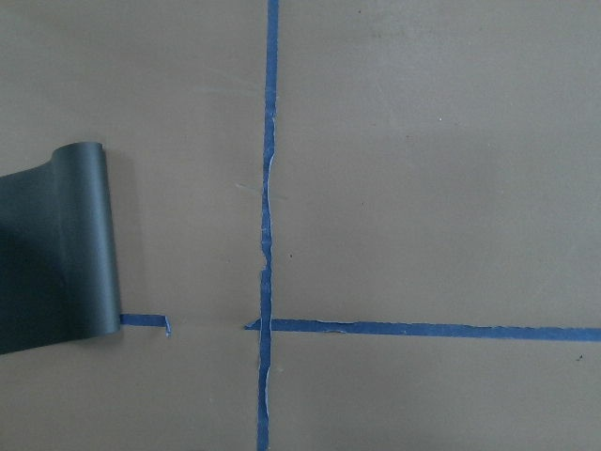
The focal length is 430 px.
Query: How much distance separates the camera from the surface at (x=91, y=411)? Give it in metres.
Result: approx. 0.386 metres
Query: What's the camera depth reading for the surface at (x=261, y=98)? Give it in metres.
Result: approx. 0.380 metres
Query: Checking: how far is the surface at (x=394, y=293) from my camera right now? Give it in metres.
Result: approx. 0.352 metres
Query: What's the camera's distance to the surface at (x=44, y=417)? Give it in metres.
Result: approx. 0.393 metres
